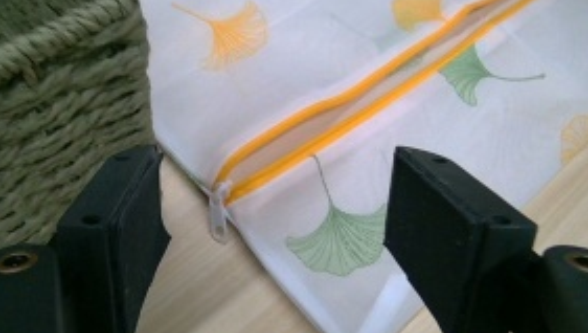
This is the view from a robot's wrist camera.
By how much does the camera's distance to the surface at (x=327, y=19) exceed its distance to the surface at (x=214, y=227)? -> 7.5cm
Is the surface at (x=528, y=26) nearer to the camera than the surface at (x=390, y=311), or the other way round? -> The surface at (x=390, y=311)
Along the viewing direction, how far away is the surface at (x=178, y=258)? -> 20.1cm
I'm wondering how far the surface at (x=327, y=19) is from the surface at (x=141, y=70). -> 17.7cm
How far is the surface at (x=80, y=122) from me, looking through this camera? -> 13.2cm
